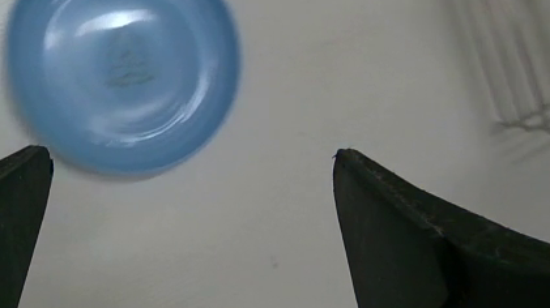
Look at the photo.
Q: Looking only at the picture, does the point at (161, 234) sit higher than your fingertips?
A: no
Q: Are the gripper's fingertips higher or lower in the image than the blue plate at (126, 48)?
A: lower
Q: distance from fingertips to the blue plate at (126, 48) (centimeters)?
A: ~31.0 centimetres
